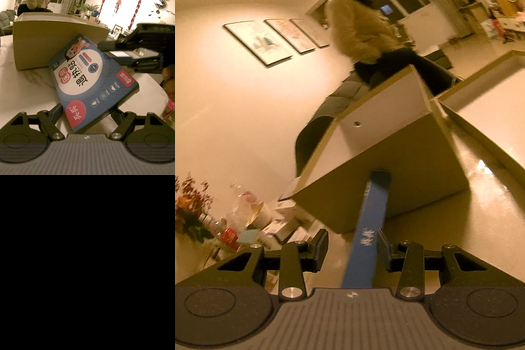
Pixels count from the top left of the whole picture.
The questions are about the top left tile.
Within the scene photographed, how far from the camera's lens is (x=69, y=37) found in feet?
0.663

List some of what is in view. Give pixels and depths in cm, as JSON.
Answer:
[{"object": "marble table", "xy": [19, 86], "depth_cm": 18.0}, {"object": "cardboard box", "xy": [54, 43], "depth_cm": 19.5}, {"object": "blue box", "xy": [93, 80], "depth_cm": 13.8}]

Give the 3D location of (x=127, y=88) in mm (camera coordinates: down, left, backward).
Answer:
(2, -47, -111)

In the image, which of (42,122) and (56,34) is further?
(56,34)

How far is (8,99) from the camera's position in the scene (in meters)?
0.148

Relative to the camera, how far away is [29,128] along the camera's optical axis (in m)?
0.062

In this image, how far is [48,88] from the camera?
0.203m

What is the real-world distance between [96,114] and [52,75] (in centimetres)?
11.8

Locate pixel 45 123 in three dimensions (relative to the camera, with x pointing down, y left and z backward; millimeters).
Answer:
(31, 35, -76)

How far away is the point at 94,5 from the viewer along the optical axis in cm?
278.0

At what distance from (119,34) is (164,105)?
216.8 centimetres

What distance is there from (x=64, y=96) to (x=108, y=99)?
0.071m

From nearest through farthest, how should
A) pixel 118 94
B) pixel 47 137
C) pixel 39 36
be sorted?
pixel 47 137 → pixel 118 94 → pixel 39 36

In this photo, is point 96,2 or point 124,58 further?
point 96,2

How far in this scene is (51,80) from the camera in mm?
224

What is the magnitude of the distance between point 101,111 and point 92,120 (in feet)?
0.050

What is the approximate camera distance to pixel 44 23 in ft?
0.491

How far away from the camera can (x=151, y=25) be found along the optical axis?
80mm
